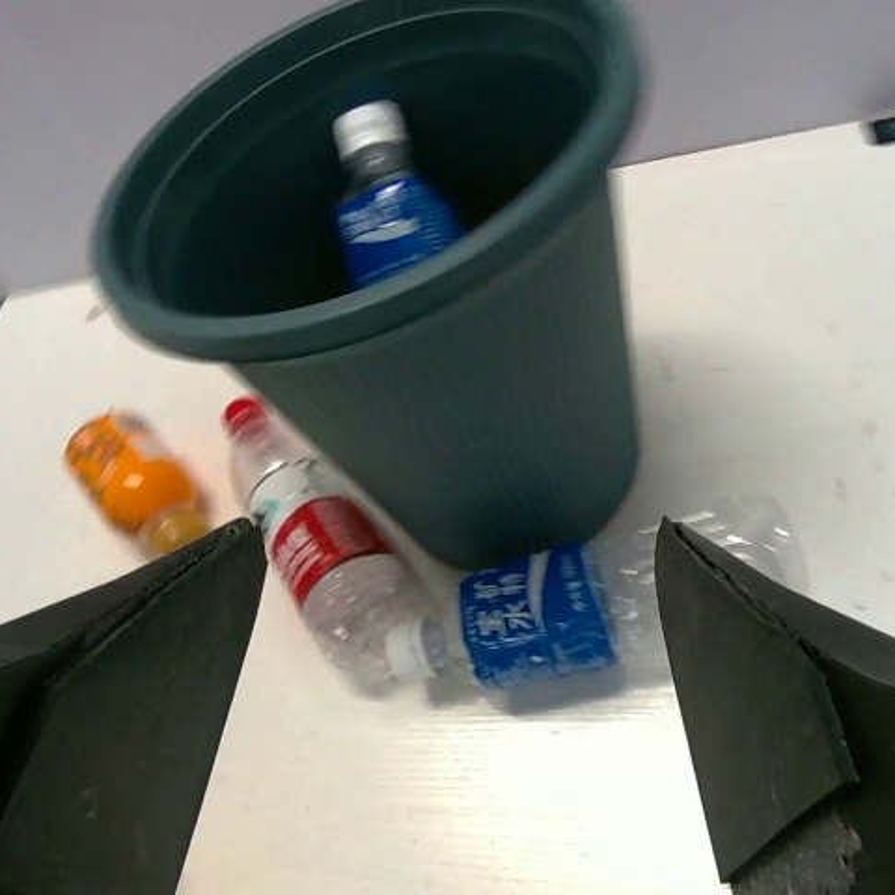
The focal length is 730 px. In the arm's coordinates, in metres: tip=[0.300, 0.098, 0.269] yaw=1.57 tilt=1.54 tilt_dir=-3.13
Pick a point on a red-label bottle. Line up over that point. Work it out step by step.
Red-label bottle: at (312, 541)
Where the gripper would land: (643, 807)
Gap right in the picture: about -0.160 m
Gap up in the picture: about 0.134 m
Picture right, in the arm's axes = (cos(yaw), sin(yaw)) = (cos(1.57), sin(1.57)) = (0.001, 1.000)
Picture up, in the arm's axes = (-sin(yaw), cos(yaw)) = (-1.000, 0.001)
Move = gap right * picture right + gap up * picture up = -0.160 * (0.001, 1.000) + 0.134 * (-1.000, 0.001) = (-0.134, -0.160) m
New position = tip + move = (0.300, 0.098) + (-0.134, -0.160) = (0.166, -0.062) m
Distance to move = sqrt((-0.134)^2 + (-0.160)^2) = 0.209 m
Lined up to begin with (within 0.02 m)? 0.209 >= 0.02, so no
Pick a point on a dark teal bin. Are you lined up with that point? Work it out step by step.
Dark teal bin: at (472, 413)
Where the gripper would land: (643, 807)
Gap right in the picture: about -0.029 m
Gap up in the picture: about 0.114 m
Picture right, in the arm's axes = (cos(yaw), sin(yaw)) = (cos(1.57), sin(1.57)) = (0.001, 1.000)
Picture up, in the arm's axes = (-sin(yaw), cos(yaw)) = (-1.000, 0.001)
Move = gap right * picture right + gap up * picture up = -0.029 * (0.001, 1.000) + 0.114 * (-1.000, 0.001) = (-0.114, -0.029) m
New position = tip + move = (0.300, 0.098) + (-0.114, -0.029) = (0.186, 0.069) m
Distance to move = sqrt((-0.114)^2 + (-0.029)^2) = 0.118 m
Lined up (within 0.02 m)? 0.118 >= 0.02, so no
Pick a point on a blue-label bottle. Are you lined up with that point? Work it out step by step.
Blue-label bottle: at (536, 621)
Where the gripper would land: (643, 807)
Gap right in the picture: about -0.033 m
Gap up in the picture: about 0.071 m
Picture right, in the arm's axes = (cos(yaw), sin(yaw)) = (cos(1.57), sin(1.57)) = (0.001, 1.000)
Picture up, in the arm's axes = (-sin(yaw), cos(yaw)) = (-1.000, 0.001)
Move = gap right * picture right + gap up * picture up = -0.033 * (0.001, 1.000) + 0.071 * (-1.000, 0.001) = (-0.071, -0.033) m
New position = tip + move = (0.300, 0.098) + (-0.071, -0.033) = (0.229, 0.065) m
Distance to move = sqrt((-0.071)^2 + (-0.033)^2) = 0.078 m
Lined up (within 0.02 m)? 0.078 >= 0.02, so no
